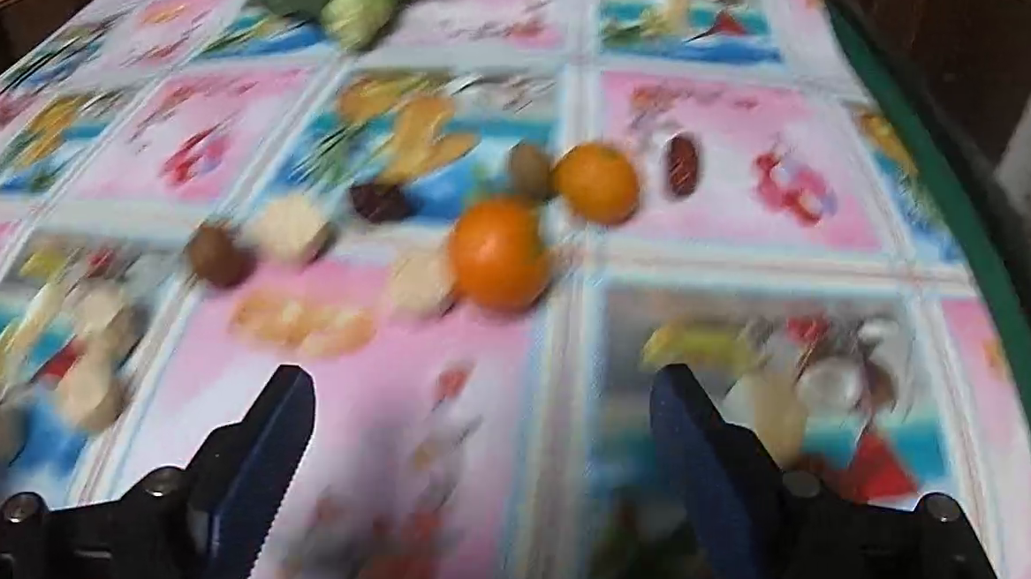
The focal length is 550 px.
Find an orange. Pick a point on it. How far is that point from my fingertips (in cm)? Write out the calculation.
Where the fingertips would meet: at (483, 383), depth ≈ 12.9 cm
Orange: at (497, 254), depth ≈ 15.4 cm
Forward = object depth - fingertip depth = 15.4 - 12.9 = 2.5 cm
Right of the fingertips ≈ 0.4 cm
Down from the fingertips ≈ -3.0 cm
Total distance = sqrt(forward^2 + right^2 + down^2) = sqrt(2.5^2 + 0.4^2 + (-3.0)^2) = 3.9 cm
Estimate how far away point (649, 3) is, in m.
0.329
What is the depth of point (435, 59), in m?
0.298
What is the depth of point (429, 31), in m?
0.327
